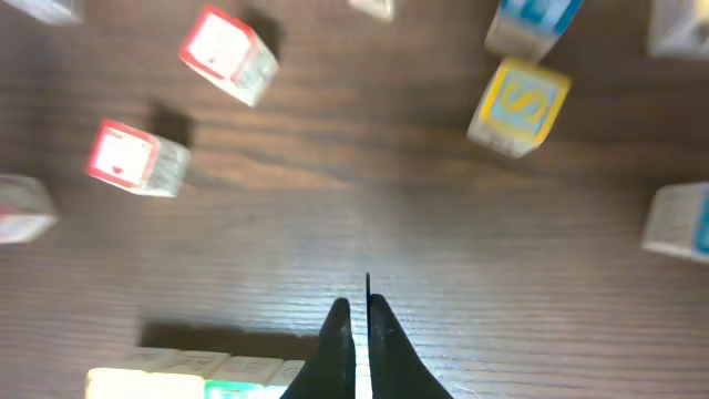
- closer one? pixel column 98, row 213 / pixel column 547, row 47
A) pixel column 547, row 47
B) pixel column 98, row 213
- A
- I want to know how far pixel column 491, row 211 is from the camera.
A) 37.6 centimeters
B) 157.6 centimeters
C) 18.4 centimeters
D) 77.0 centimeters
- C
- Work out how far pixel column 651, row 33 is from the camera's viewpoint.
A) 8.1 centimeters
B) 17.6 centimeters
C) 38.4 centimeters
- B
